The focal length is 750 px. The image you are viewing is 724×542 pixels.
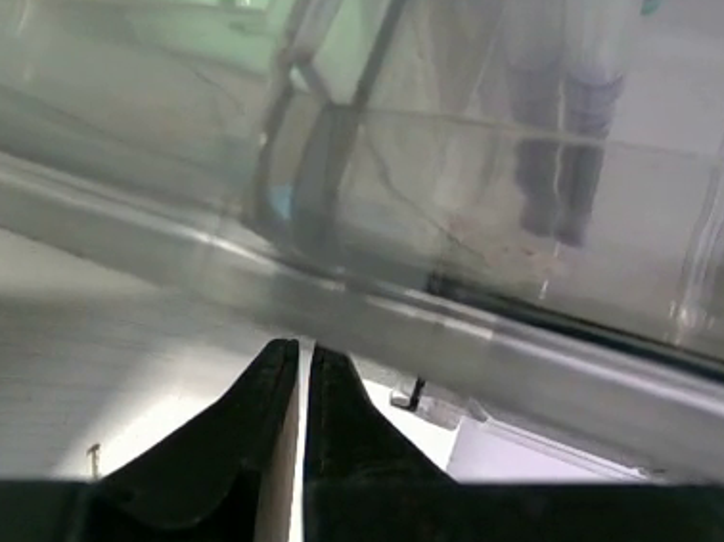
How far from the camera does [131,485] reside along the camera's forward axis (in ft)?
0.250

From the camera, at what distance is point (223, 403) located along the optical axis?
10.6 cm

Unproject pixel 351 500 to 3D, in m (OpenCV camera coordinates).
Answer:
(0.000, 0.010, 0.034)

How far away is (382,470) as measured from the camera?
8.3 cm

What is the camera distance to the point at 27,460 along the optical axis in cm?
12.3

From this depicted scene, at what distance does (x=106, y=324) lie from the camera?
0.133 metres

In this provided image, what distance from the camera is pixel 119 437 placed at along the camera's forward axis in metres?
0.147

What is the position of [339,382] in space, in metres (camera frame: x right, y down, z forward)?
(-0.003, 0.017, 0.116)

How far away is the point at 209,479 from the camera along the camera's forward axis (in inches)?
3.10

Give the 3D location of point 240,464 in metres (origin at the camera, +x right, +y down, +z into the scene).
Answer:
(-0.014, 0.022, 0.084)

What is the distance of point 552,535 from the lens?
0.108 feet

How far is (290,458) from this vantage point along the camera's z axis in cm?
8.9
